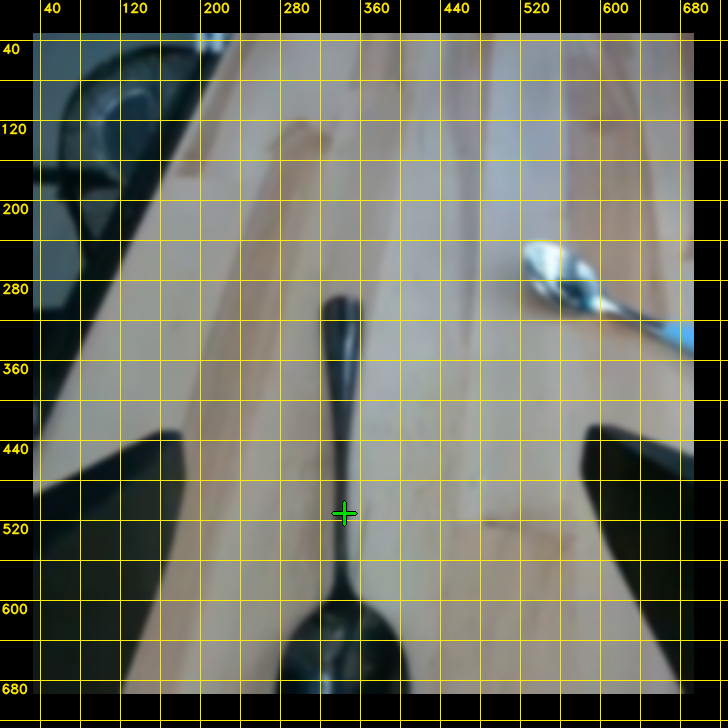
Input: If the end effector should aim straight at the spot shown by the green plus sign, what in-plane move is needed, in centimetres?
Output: left by 1.0; down by 8.3
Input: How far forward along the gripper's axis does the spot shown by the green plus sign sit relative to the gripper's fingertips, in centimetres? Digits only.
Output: 10.2
